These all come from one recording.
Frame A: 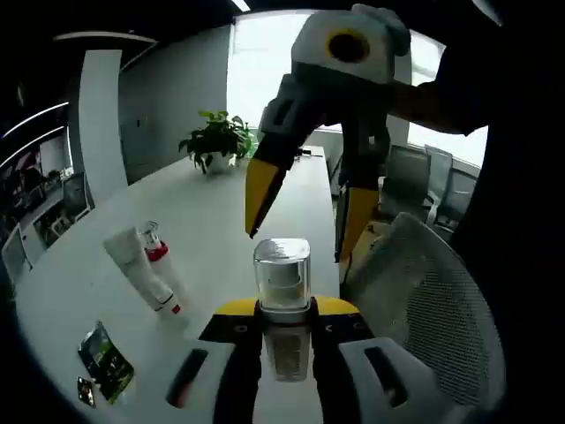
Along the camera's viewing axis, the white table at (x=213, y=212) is 59.3 cm out.
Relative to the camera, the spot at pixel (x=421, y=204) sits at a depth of 147.2 cm.
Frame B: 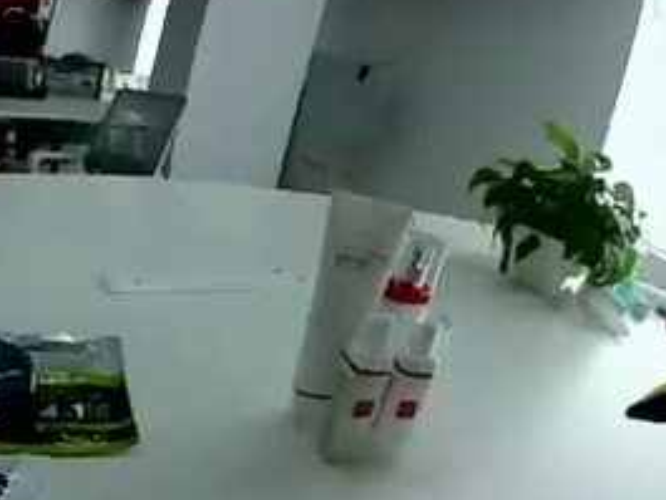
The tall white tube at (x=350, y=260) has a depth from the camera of 36.1 cm.
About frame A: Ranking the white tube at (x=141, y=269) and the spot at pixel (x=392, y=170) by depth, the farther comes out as the spot at pixel (x=392, y=170).
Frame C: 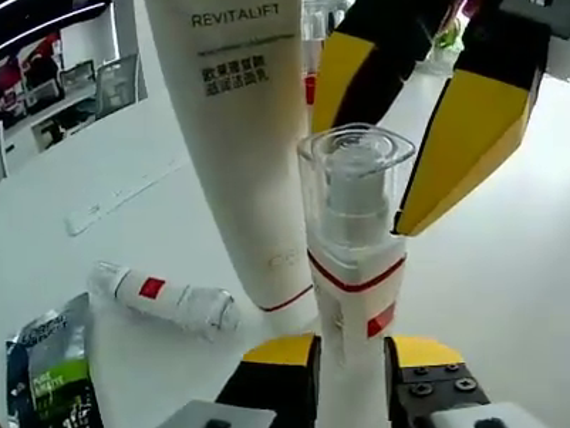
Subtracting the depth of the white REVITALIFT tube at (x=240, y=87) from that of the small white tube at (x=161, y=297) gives 7.6 cm.
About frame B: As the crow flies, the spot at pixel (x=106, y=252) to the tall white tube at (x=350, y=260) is 41.5 cm.
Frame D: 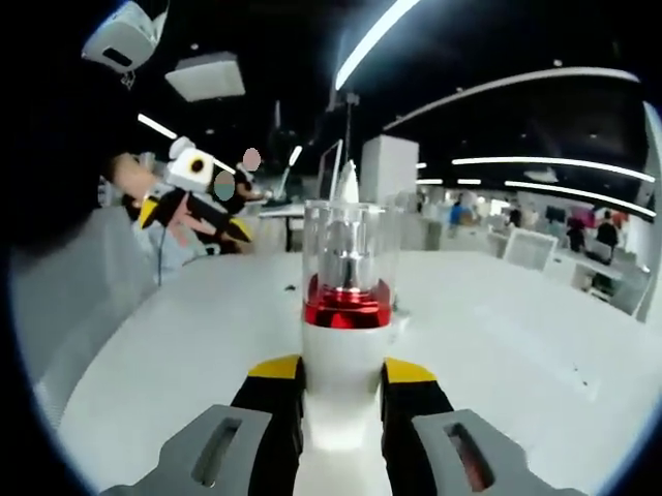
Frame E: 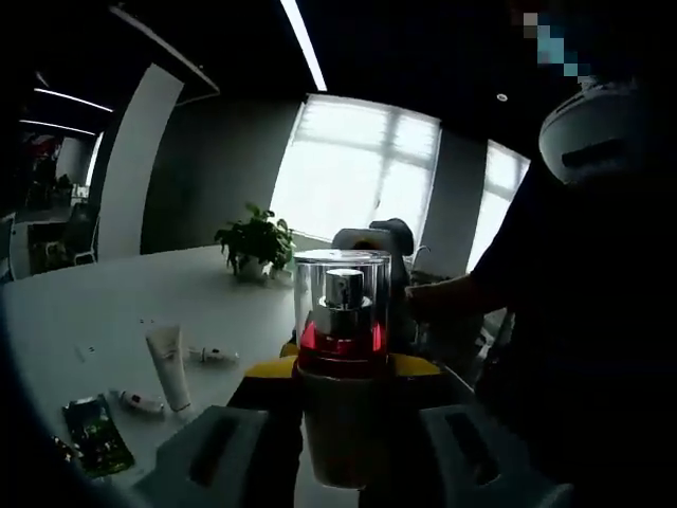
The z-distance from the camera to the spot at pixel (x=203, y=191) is 252.2 cm.
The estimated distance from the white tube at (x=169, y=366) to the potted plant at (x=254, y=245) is 81.1 cm.
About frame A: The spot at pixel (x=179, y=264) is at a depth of 37.6 cm.
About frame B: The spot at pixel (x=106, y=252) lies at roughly 64.5 cm from the camera.
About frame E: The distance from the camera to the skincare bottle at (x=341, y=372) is 8.5 cm.
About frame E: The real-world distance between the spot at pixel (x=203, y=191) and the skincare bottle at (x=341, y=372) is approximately 321.2 cm.
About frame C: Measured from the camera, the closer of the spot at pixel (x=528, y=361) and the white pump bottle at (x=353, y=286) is the white pump bottle at (x=353, y=286).
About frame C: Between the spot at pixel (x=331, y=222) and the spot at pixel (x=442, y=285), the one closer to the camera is the spot at pixel (x=331, y=222).
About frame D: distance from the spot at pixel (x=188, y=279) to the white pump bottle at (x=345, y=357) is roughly 46.4 cm
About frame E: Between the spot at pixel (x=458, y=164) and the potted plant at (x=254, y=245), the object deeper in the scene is the spot at pixel (x=458, y=164).
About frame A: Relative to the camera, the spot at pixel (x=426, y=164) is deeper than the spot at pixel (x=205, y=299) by 103.2 cm.
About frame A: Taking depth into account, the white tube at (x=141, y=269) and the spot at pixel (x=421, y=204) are 199.5 cm apart.
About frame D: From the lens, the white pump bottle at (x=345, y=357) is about 8.5 cm away.
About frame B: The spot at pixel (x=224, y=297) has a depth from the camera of 60.1 cm.
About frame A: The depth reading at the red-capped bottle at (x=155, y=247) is 23.4 cm.
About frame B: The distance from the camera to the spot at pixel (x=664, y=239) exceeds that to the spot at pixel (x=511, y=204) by 107.3 cm.
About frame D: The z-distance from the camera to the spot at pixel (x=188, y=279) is 39.7 cm.
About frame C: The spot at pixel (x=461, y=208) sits 22.4 cm from the camera.
